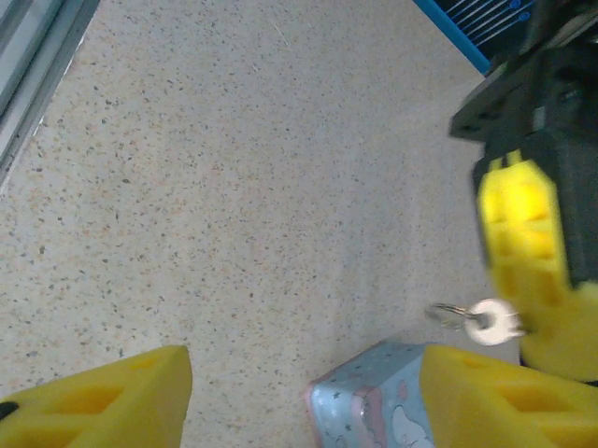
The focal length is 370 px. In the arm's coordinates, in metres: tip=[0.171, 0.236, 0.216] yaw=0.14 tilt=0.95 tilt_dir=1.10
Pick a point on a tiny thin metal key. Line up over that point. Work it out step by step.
Tiny thin metal key: pixel (491, 322)
Where the gripper would land: (117, 342)
Offset right in the picture ≈ 0.052 m
Offset up in the picture ≈ 0.010 m
Picture right, in the arm's axes = (cos(yaw), sin(yaw)) = (cos(0.14), sin(0.14)) = (0.990, 0.140)
Picture up, in the arm's axes = (-sin(yaw), cos(yaw)) = (-0.140, 0.990)
Move = offset right * picture right + offset up * picture up = 0.052 * (0.990, 0.140) + 0.010 * (-0.140, 0.990) = (0.050, 0.017) m
Target = tip + move = (0.171, 0.236) + (0.050, 0.017) = (0.221, 0.253) m
Distance to move = sqrt(0.050^2 + 0.017^2) = 0.053 m
Lined up to begin with (within 0.02 m)? 0.053 >= 0.02, so no
